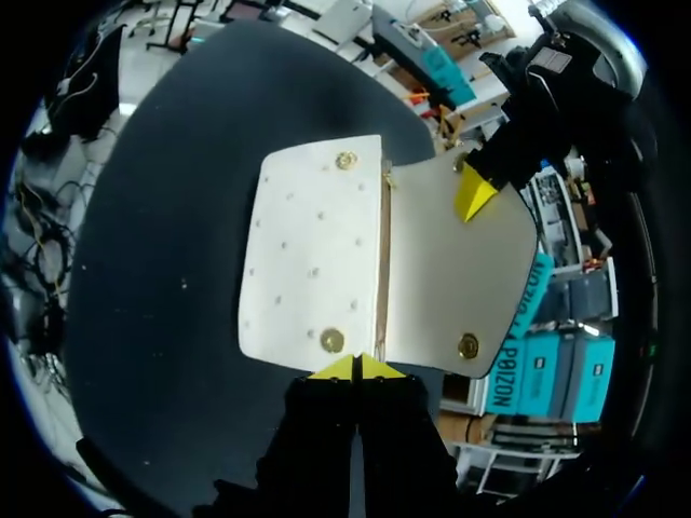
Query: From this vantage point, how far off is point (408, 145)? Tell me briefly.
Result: Roughly 53.3 cm from the viewpoint.
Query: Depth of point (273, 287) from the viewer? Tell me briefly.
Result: Somewhere near 18.3 cm.
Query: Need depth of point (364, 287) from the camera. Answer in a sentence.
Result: That's 16.0 cm.
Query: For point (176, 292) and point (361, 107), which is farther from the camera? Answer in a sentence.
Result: Point (361, 107) sits farther back.
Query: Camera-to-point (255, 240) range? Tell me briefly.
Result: About 19.9 cm.
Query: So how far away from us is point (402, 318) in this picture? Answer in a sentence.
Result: I'd say 18.8 cm.
